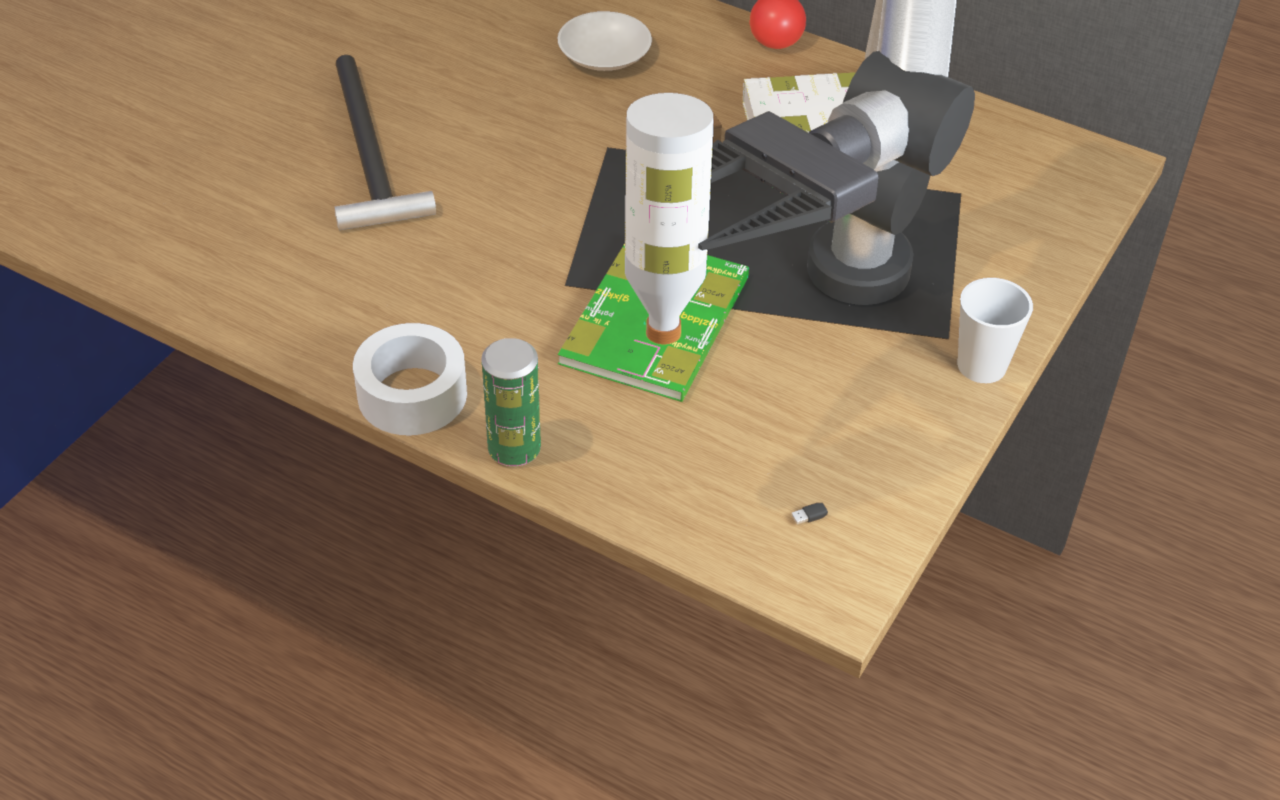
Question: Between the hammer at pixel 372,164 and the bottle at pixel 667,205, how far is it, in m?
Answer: About 0.70 m

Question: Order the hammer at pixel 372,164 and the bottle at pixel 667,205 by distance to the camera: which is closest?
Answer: The bottle

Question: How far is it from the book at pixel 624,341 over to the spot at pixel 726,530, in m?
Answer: About 0.26 m

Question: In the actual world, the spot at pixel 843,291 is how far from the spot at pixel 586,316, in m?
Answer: About 0.28 m

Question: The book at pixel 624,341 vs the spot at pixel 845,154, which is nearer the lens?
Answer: The spot at pixel 845,154

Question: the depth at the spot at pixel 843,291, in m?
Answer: About 1.86 m

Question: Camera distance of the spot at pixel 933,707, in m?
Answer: About 2.56 m

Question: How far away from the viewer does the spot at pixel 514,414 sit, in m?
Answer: About 1.65 m

